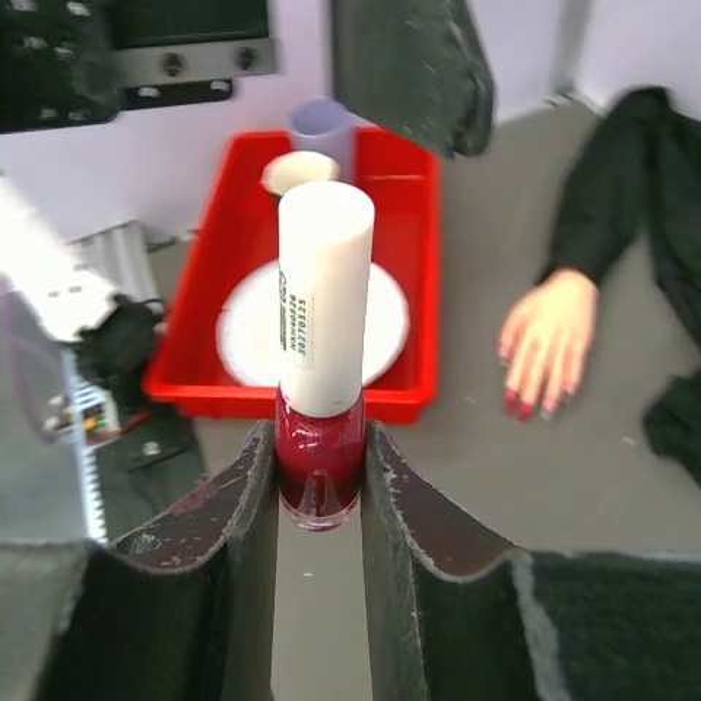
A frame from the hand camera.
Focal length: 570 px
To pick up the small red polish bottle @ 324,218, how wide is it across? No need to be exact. 16 mm
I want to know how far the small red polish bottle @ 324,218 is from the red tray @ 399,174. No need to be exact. 785 mm
